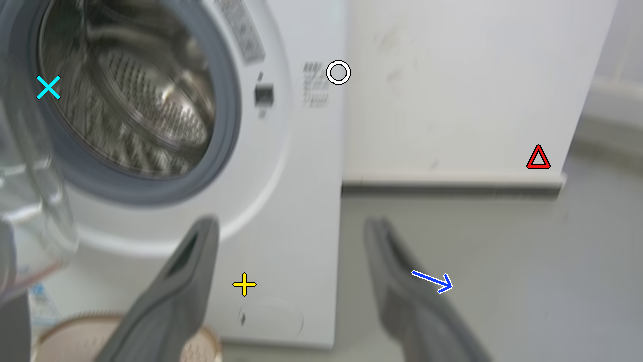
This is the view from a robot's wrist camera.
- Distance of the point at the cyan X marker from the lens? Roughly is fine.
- 21 inches
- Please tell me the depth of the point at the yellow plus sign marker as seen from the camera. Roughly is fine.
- 23 inches
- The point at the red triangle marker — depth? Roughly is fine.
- 44 inches
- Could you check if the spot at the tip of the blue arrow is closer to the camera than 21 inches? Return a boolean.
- false
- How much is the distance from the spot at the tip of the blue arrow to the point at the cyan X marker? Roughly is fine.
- 34 inches
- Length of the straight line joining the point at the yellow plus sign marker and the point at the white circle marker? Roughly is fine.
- 14 inches
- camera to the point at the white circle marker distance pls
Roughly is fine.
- 17 inches
